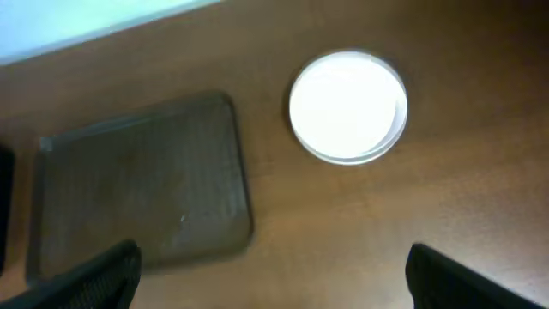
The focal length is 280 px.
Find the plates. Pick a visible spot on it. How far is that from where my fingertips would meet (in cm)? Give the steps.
Where the fingertips would meet: pixel (271, 255), depth ≈ 9.5 cm
Plates: pixel (347, 106), depth ≈ 47.8 cm
Forward = object depth - fingertip depth = 47.8 - 9.5 = 38.3 cm
Right of the fingertips ≈ 13.0 cm
Down from the fingertips ≈ -11.5 cm
Straight-line distance = sqrt(forward^2 + right^2 + down^2) = sqrt(38.3^2 + 13.0^2 + (-11.5)^2) = 42.0 cm
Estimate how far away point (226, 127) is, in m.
0.509
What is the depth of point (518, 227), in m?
0.393
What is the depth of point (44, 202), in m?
0.522
